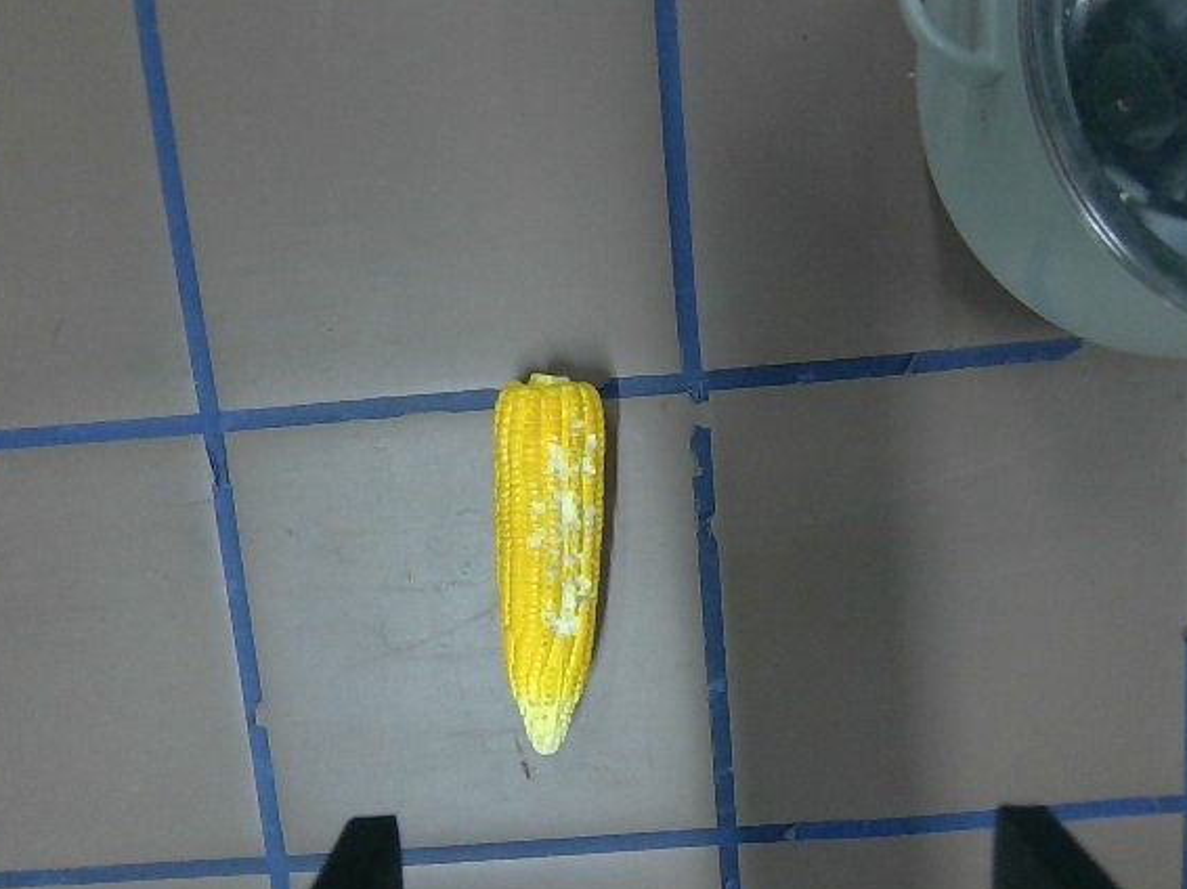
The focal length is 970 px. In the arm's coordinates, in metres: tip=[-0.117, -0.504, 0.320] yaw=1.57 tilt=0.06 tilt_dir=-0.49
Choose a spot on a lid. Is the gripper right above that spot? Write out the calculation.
Lid: at (1150, 72)
Spot straight below the gripper: (659, 495)
Offset right in the picture: about 0.202 m
Offset up in the picture: about 0.185 m
Picture right, in the arm's axes = (cos(yaw), sin(yaw)) = (cos(1.57), sin(1.57)) = (0.001, 1.000)
Picture up, in the arm's axes = (-sin(yaw), cos(yaw)) = (-1.000, 0.001)
Move = offset right * picture right + offset up * picture up = 0.202 * (0.001, 1.000) + 0.185 * (-1.000, 0.001) = (-0.185, 0.202) m
Target = tip + move = (-0.117, -0.504) + (-0.185, 0.202) = (-0.302, -0.302) m
Length of the move = sqrt((-0.185)^2 + 0.202^2) = 0.274 m
Lined up (within 0.02 m)? 0.274 >= 0.02, so no
